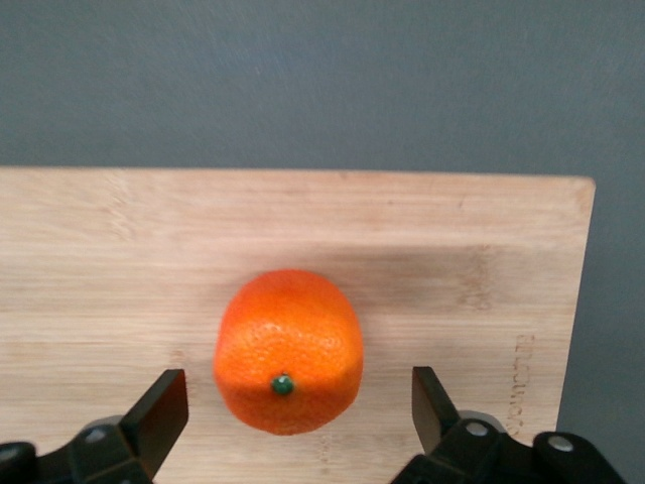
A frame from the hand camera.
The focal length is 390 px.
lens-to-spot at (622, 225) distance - 21.3 cm
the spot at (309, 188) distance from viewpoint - 19.5 cm
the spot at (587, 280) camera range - 21.8 cm
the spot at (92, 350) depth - 21.1 cm
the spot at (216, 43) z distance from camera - 19.0 cm
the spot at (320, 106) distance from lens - 19.7 cm
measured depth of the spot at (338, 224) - 19.8 cm
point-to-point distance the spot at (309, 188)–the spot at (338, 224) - 2.3 cm
